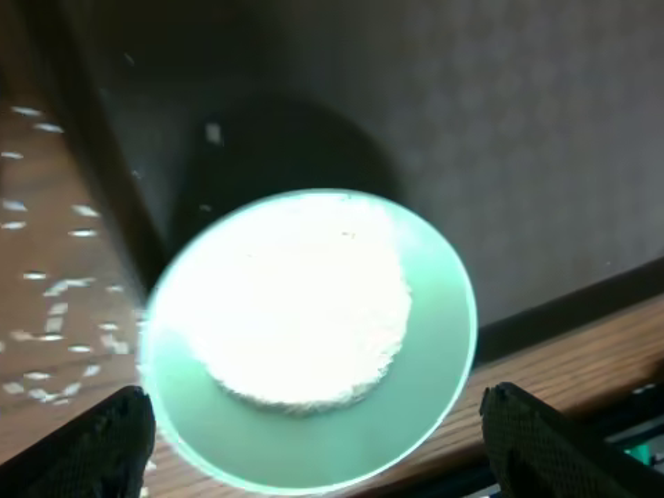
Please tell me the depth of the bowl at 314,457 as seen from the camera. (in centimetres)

approx. 18.5 centimetres

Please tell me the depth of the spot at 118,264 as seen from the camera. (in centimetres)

approx. 17.9 centimetres

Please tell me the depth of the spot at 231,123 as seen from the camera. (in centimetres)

approx. 17.4 centimetres

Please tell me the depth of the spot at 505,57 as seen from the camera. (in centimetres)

approx. 19.1 centimetres

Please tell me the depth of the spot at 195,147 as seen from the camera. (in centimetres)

approx. 17.3 centimetres

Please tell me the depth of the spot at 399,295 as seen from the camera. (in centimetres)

approx. 19.2 centimetres

